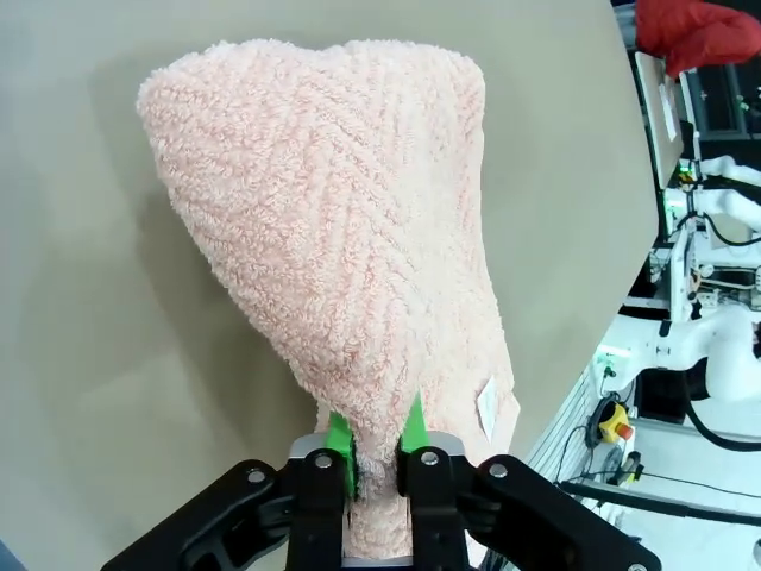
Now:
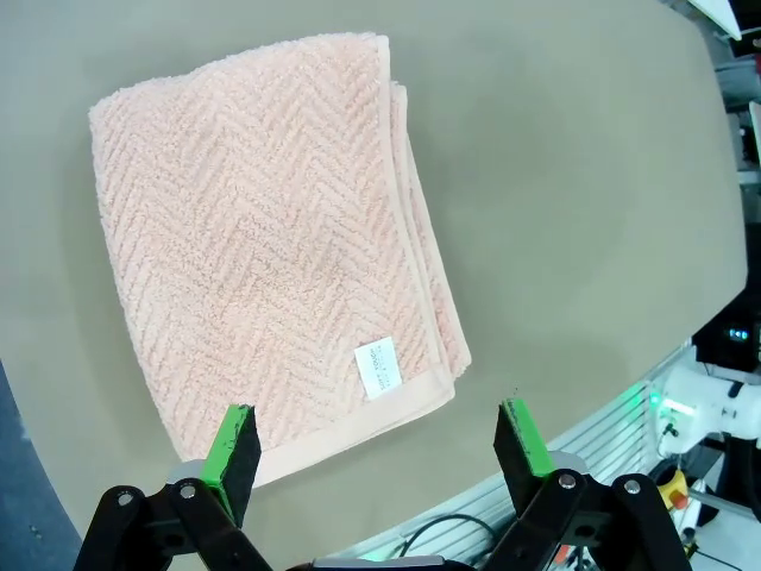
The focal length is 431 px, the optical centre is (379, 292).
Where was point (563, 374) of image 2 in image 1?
[556, 356]
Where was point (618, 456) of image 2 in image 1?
[568, 404]
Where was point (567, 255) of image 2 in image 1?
[552, 246]
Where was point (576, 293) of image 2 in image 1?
[559, 279]
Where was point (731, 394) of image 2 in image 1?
[662, 333]
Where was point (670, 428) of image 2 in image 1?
[608, 371]
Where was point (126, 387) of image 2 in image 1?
hidden
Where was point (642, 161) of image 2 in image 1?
[590, 140]
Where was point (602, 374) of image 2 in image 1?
[579, 346]
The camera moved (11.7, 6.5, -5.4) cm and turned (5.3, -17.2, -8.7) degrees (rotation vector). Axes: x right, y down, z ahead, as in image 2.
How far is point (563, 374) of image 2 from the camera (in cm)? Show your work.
Same point in image 1: (556, 356)
Lens distortion: too large to triangulate
Depth by eye ≈ 43.3 cm
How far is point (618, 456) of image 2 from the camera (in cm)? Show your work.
Same point in image 1: (568, 404)
Lens distortion: too large to triangulate
Depth by eye ≈ 74.2 cm
